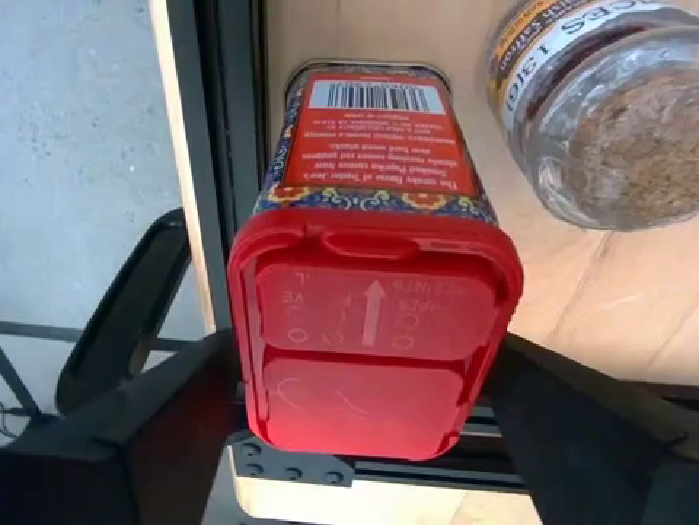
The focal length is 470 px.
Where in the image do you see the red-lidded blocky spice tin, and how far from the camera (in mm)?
(374, 277), 69 mm

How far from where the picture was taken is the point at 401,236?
0.068 m

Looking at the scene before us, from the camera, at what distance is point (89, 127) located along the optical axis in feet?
3.519

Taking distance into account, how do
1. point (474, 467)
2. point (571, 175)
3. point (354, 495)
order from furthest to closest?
point (354, 495) > point (474, 467) > point (571, 175)

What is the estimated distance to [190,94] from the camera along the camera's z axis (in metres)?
0.110

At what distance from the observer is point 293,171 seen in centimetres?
7.8

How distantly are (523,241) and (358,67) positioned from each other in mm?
81

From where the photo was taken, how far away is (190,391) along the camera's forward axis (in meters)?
0.076

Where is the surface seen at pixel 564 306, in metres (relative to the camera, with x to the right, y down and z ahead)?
(0.081, 0.017, 0.181)

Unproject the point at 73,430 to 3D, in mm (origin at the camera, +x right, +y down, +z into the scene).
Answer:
(-37, 22, 60)

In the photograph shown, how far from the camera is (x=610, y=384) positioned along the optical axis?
7.3cm

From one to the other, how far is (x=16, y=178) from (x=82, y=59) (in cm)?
41.2

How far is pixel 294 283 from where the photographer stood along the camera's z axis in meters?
0.070

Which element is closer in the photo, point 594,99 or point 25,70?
point 594,99

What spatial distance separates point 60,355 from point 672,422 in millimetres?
1972

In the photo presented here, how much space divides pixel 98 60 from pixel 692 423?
1.170 metres

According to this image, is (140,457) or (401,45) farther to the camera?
(401,45)

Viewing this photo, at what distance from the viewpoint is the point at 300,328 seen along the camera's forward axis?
0.076 m

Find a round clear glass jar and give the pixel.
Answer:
(625, 108)
